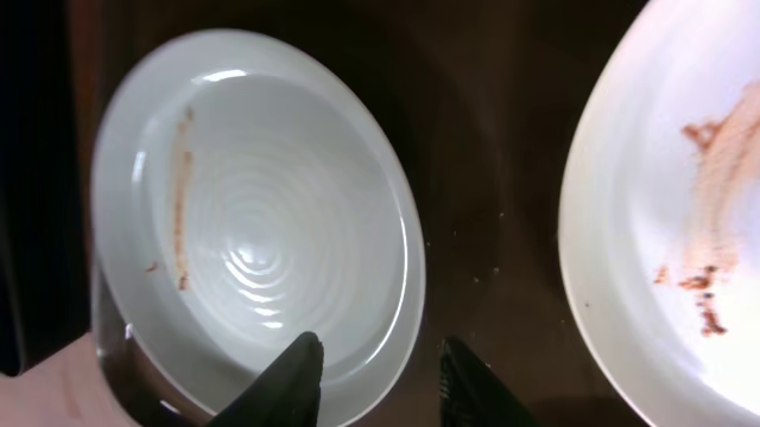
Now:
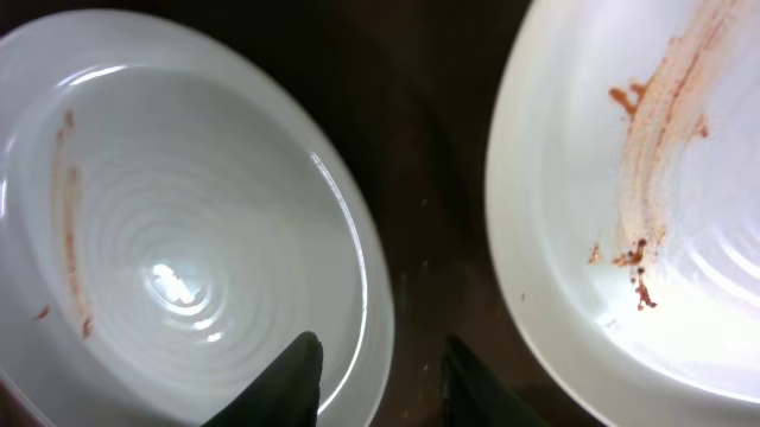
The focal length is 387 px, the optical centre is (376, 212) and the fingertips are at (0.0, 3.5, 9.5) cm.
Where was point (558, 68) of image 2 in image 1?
[634, 105]
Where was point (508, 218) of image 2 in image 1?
[578, 234]
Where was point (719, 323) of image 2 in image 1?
out of view
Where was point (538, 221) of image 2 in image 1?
[606, 239]
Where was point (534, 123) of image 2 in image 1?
[608, 152]
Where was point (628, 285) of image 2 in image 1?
[694, 308]
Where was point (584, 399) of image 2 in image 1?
[644, 412]
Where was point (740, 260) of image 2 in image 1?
out of view
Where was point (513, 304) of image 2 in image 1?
[577, 310]
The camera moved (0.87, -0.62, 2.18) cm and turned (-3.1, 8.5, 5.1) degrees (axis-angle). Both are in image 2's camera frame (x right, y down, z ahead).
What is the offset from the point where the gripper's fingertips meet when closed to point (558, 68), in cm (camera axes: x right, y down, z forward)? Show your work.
In image 1: (634, 105)
Lens distortion: small
Without the rotation = (634, 105) rotated by (3.1, -8.5, -5.1) degrees = (551, 73)
Disparity in x = 551 - 558 = -7 px, too small to triangulate
Estimated depth ≈ 9.3 cm
Right of the camera = (x - centre x) · depth / focal length = (558 - 376) · 9.3 / 387 = 4.4 cm
Down from the camera = (y - centre y) · depth / focal length = (68 - 212) · 9.3 / 387 = -3.5 cm
From the fingertips = (right, down, depth) - fingertips = (4.4, -3.5, 9.3) - (0.0, 3.5, 9.5) = (4.4, -7.0, -0.2) cm
Between the fingers? no
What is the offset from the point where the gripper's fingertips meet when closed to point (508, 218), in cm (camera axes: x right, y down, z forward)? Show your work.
In image 1: (578, 234)
Lens distortion: small
Without the rotation = (578, 234) rotated by (3.1, -8.5, -5.1) degrees = (510, 198)
Disparity in y = 198 - 218 = -20 px
Pixels from centre = 198 - 212 = -14 px
Depth = (focal length · move down - pixels from centre · move ahead) / disparity = (387 · (-0.62) - (-14) · 2.18) / (-20) = (-239.94 - (-30.52)) / (-20) = -209.42 / (-20) = 10.5 cm
Right of the camera = (x - centre x) · depth / focal length = (508 - 376) · 10.5 / 387 = 3.6 cm
Down from the camera = (y - centre y) · depth / focal length = (218 - 212) · 10.5 / 387 = 0.2 cm
From the fingertips = (right, down, depth) - fingertips = (3.6, 0.2, 10.5) - (0.0, 3.5, 9.5) = (3.6, -3.3, 1.0) cm
Between the fingers? no
